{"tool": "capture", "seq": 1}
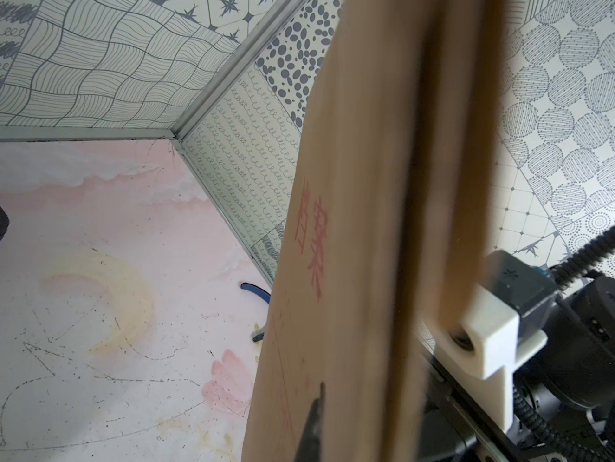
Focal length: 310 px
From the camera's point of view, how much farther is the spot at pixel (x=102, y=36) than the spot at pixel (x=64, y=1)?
Something like 0.075 metres.
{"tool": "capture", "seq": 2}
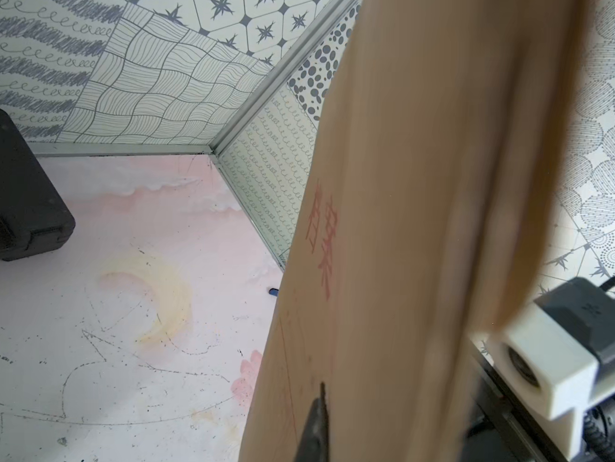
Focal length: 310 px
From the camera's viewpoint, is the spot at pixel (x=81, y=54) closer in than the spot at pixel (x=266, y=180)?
Yes
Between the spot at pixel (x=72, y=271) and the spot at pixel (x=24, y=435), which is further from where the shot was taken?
The spot at pixel (x=72, y=271), I'd say.
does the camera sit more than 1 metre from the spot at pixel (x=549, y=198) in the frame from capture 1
No
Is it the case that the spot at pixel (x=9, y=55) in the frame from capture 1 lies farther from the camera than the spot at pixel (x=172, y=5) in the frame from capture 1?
No
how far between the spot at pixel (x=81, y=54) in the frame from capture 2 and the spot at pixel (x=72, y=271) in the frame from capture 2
Roughly 0.287 metres.
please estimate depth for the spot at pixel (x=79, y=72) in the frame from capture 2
It's 0.491 metres away.
